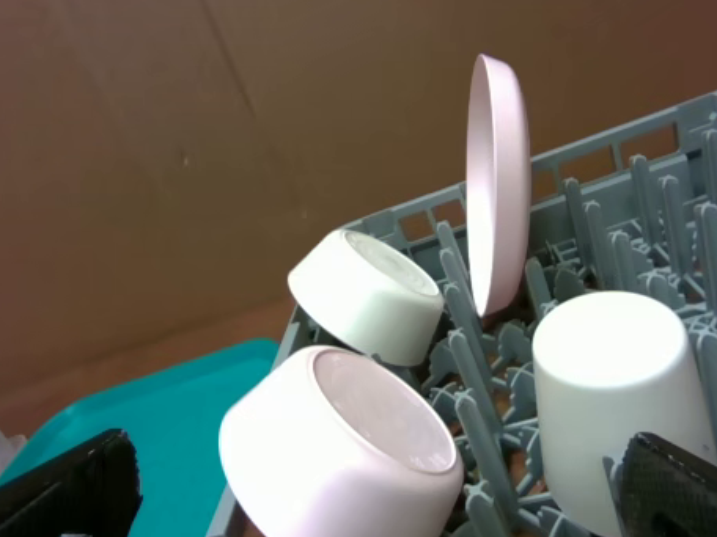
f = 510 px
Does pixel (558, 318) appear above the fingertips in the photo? Yes
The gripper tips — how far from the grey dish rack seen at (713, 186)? About 42.1 centimetres
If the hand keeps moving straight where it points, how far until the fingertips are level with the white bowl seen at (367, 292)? About 21.7 centimetres
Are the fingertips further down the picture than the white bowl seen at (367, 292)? Yes
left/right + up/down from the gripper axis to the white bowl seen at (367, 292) 0.8 centimetres left, 7.4 centimetres down
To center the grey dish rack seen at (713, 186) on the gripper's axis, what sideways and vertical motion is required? 26.5 centimetres right, 3.3 centimetres down
